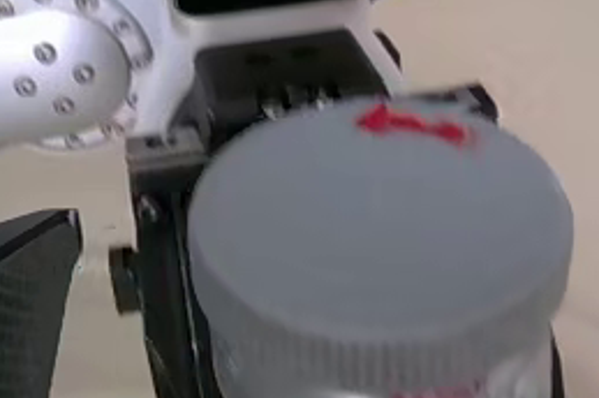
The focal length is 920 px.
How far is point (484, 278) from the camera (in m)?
0.100
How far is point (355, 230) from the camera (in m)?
0.106
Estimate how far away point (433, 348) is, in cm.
9.4
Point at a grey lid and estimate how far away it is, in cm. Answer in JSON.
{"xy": [380, 246], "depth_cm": 10.4}
